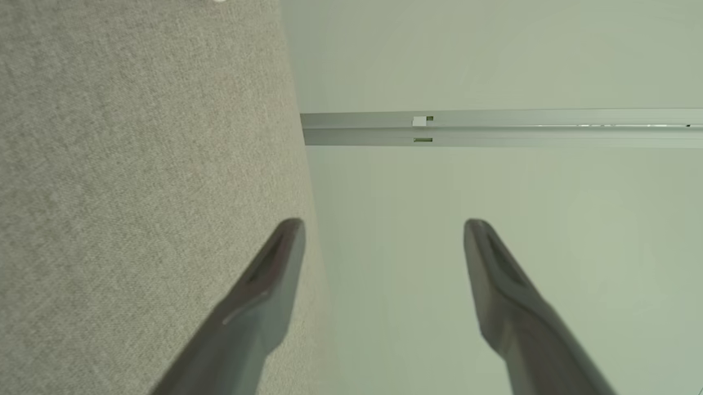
1. Checking: how far is point [166, 327] from my camera right now (millimeters)? Number only.
197
2. What is the distance between the camera and point [97, 358] (millimeters)? Number only.
159
3. Pick the nearer of point [283, 365] and point [490, 160].
point [283, 365]
4. What depth would a depth sensor at the camera report for point [571, 287] (millimeters)? Number only.
845
5. What's the spatial distance between point [166, 327] and point [571, 287] (millimeters)? Number only.
876
6. Do you think point [115, 277] or point [233, 101] is closer to the camera?
point [115, 277]
7. Please estimate how far point [490, 160] lies from point [283, 365]. I need it in millimeters. Number only.
564
8. If you stretched a string from point [233, 101] straight to point [97, 358], how long would it be (millimeters)? Number only.
162
